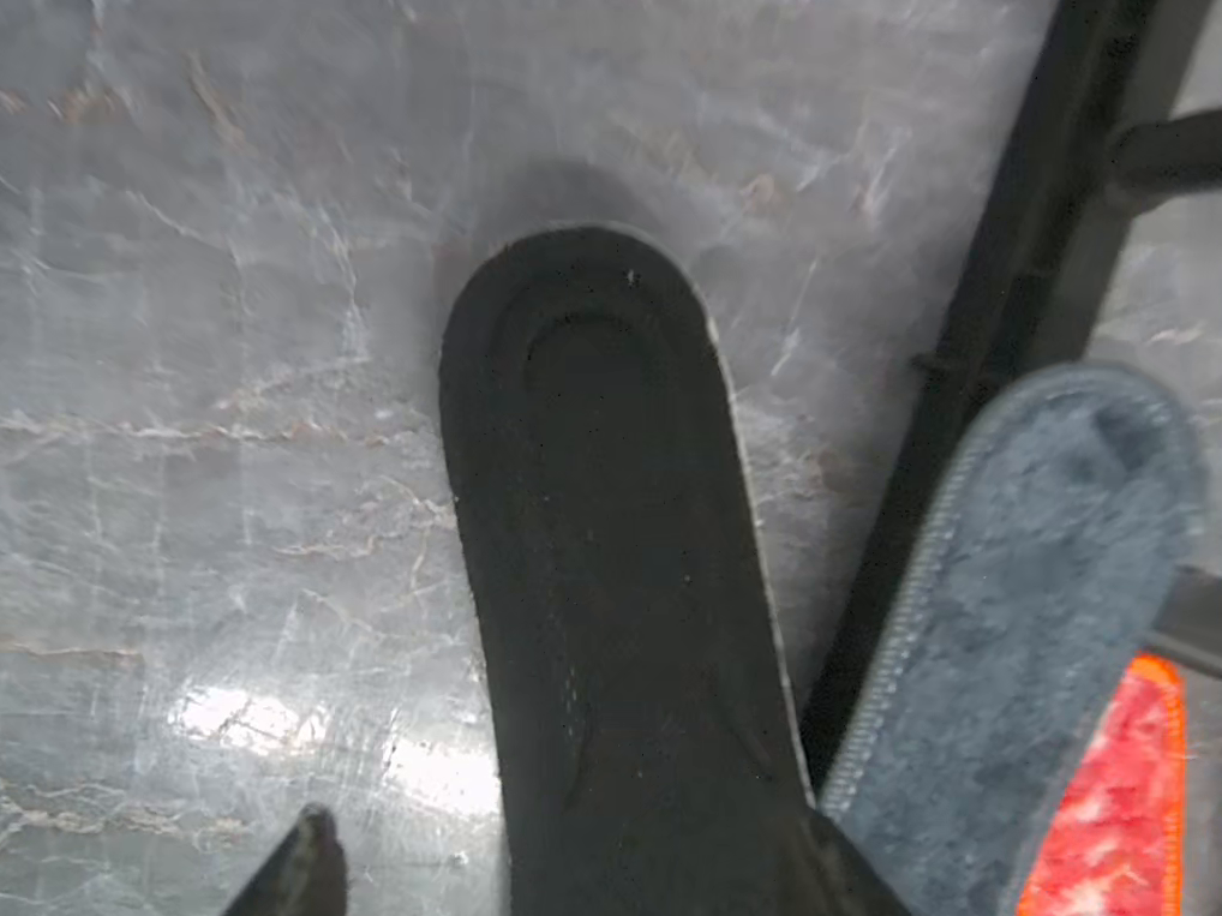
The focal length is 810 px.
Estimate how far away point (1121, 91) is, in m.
0.188
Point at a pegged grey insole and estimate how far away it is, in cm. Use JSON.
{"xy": [1065, 507], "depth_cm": 17.0}
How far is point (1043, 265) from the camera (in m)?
0.192
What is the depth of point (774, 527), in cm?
20.6
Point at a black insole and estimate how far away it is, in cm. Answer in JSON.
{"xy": [593, 456], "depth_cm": 18.0}
